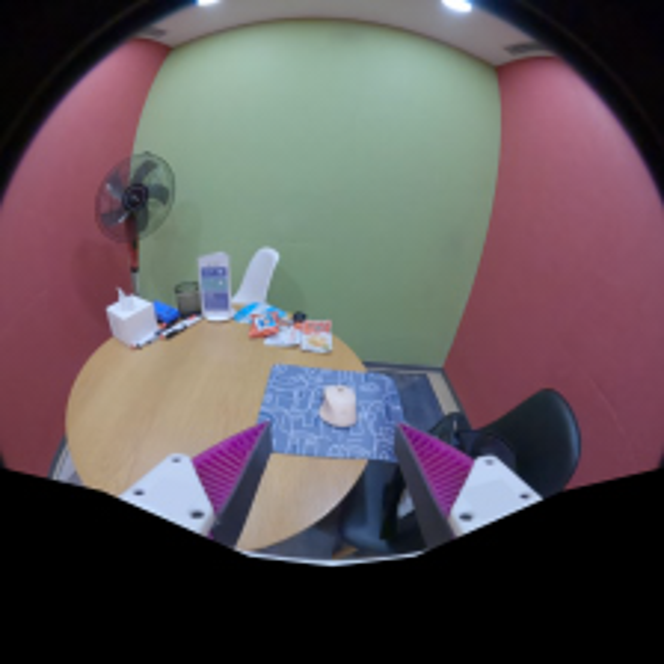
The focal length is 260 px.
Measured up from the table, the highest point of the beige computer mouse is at 4.4 cm.
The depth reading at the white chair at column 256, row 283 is 120.8 cm.
